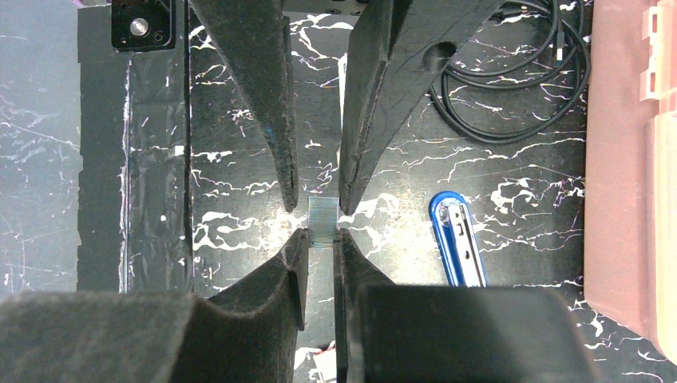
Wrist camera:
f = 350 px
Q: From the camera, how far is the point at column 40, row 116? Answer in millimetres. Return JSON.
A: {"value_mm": 384}
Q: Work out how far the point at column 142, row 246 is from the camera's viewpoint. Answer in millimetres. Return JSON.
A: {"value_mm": 366}
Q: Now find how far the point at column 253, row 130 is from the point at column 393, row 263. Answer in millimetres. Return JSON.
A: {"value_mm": 200}
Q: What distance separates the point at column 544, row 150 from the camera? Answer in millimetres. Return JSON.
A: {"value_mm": 345}
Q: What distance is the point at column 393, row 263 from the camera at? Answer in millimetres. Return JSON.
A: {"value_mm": 346}
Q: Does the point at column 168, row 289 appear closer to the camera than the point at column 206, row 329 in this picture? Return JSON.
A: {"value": false}
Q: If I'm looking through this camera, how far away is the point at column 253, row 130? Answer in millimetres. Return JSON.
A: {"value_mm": 366}
